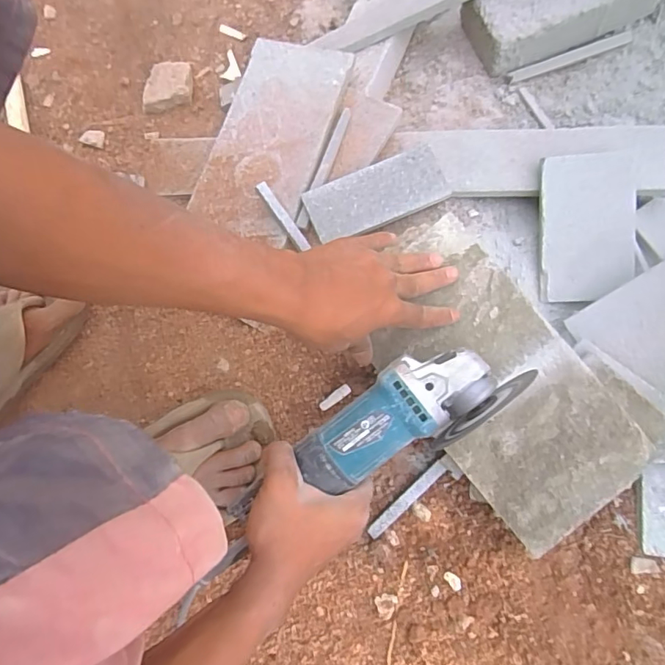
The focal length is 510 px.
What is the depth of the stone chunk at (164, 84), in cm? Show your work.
Edge pixels: (165, 61), (165, 111)
Physical size ≈ 6.5 cm
Size in pixels = 111 - 61 = 50 px
Depth = focal length × physical size / size in pixels = 510 × 6.5 / 50 = 66.3 cm
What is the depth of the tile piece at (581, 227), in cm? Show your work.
Edge pixels: (586, 154), (589, 302)
Physical size ≈ 15.6 cm
Size in pixels = √((589 - 586)² + (302 - 154)²) = 148 px
Depth = focal length × physical size / size in pixels = 510 × 15.6 / 148 = 53.8 cm
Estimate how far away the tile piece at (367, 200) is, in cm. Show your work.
Edge pixels: (311, 222), (441, 170)
Physical size ≈ 15.2 cm
Size in pixels = √((441 - 311)² + (222 - 170)²) = 140 px
Depth = focal length × physical size / size in pixels = 510 × 15.2 / 140 = 55.4 cm
